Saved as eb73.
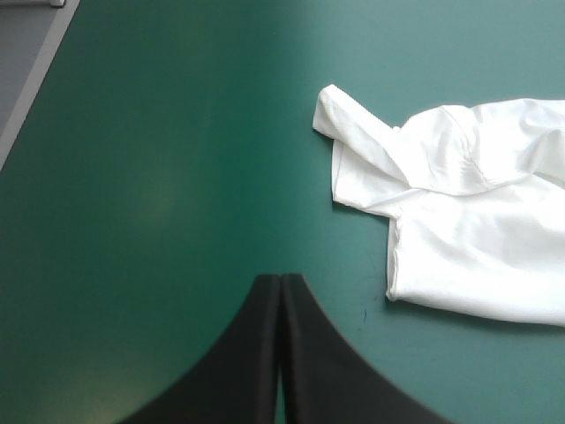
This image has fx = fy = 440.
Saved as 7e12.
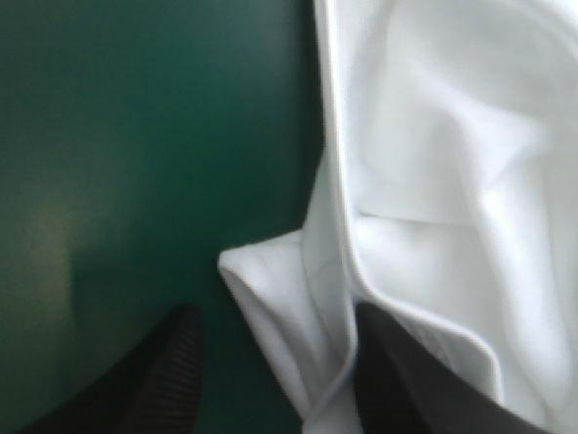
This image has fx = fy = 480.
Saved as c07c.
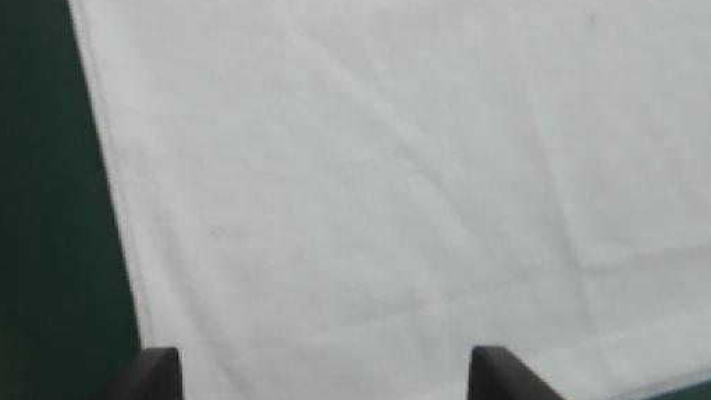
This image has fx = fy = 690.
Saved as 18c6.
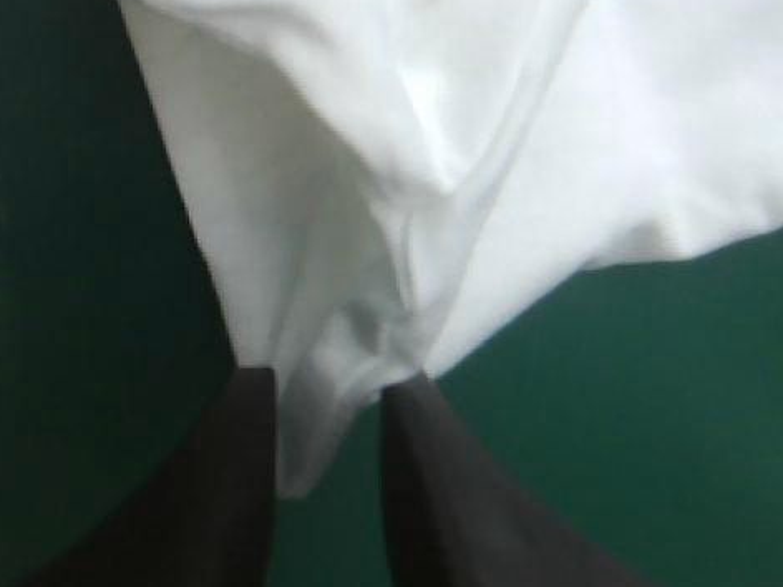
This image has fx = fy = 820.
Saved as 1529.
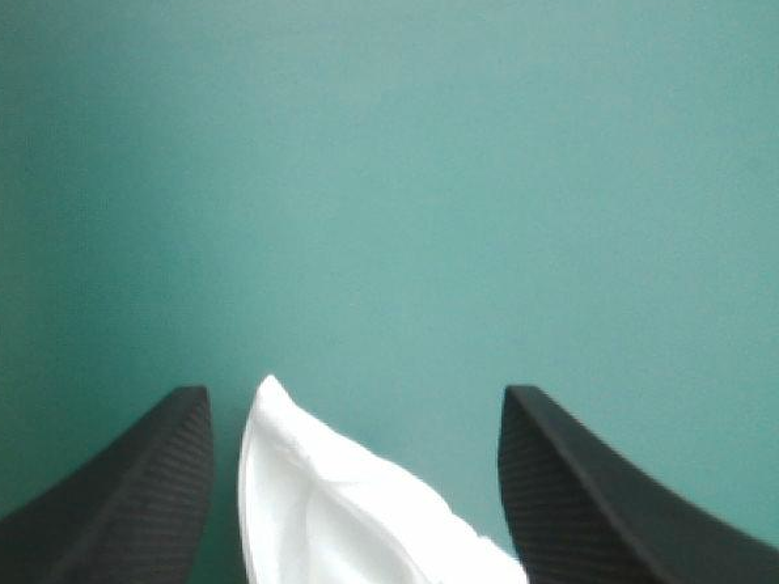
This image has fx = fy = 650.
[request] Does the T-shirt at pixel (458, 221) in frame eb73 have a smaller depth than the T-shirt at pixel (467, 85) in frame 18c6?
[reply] no
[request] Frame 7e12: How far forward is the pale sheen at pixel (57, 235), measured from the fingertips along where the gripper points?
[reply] approximately 0.005 m
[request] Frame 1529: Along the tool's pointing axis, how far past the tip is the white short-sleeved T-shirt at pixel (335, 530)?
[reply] approximately 0.043 m
